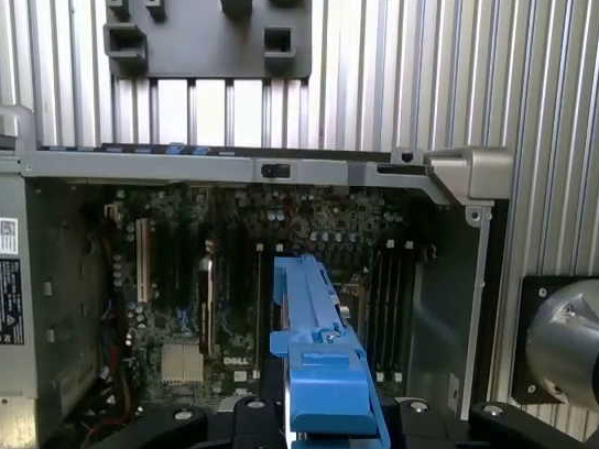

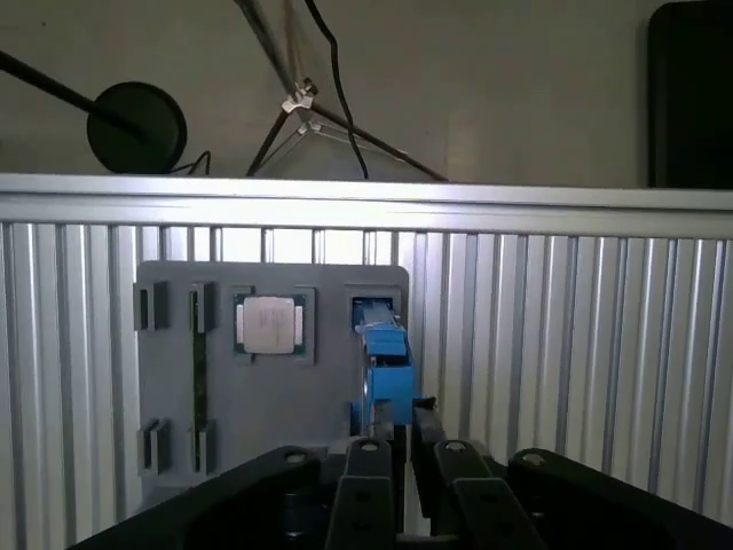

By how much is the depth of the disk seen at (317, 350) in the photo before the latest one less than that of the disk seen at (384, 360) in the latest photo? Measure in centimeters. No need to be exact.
8
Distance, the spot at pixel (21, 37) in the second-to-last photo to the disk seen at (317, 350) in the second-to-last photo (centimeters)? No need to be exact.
48
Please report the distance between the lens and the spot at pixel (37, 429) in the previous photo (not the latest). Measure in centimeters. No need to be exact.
32
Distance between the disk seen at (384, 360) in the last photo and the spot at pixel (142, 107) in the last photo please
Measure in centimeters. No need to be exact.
118
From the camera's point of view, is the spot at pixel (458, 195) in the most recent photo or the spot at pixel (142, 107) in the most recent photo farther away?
spot at pixel (142, 107) in the most recent photo
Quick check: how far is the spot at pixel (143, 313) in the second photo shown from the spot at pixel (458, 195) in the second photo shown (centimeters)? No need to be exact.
25
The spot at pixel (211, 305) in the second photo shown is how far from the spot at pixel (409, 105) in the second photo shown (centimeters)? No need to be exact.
96
